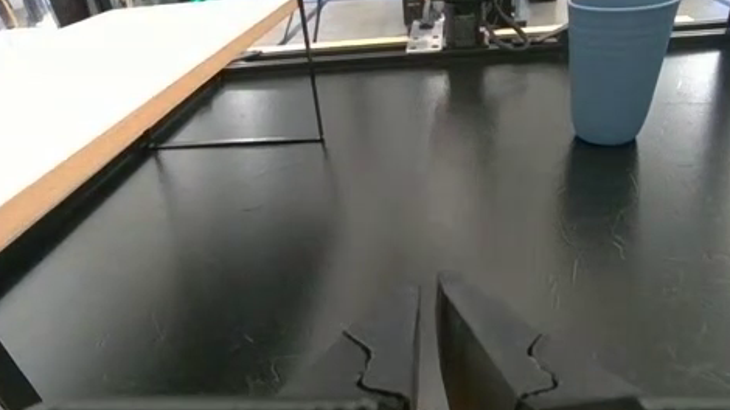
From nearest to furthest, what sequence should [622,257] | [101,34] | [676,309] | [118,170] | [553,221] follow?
[676,309] < [622,257] < [553,221] < [101,34] < [118,170]

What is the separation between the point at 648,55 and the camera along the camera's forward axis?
1.318ft

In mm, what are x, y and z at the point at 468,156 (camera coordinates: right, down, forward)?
(97, -46, 469)

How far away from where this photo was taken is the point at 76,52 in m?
0.363

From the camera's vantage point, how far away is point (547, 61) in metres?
0.668

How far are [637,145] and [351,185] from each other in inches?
10.32

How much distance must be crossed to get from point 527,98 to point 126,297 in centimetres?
45.3

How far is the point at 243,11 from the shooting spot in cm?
43.4

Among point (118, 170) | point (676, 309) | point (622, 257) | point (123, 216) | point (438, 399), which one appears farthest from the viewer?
point (118, 170)

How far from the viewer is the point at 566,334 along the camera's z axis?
0.275 meters

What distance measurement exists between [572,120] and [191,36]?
342mm

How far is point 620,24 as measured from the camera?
38.8 centimetres

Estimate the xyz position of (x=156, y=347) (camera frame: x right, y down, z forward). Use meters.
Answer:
(-0.127, 0.086, 0.307)

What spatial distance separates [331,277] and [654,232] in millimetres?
226

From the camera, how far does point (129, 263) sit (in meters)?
0.387

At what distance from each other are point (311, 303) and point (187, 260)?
4.63 inches

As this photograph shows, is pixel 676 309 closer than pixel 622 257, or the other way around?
pixel 676 309

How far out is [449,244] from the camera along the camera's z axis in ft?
1.175

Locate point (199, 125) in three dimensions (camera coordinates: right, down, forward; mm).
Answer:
(-199, -96, 612)

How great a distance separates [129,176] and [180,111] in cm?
17.1

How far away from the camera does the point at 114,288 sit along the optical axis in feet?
1.195

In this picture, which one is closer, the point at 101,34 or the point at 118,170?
the point at 101,34

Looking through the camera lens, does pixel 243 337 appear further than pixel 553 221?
No
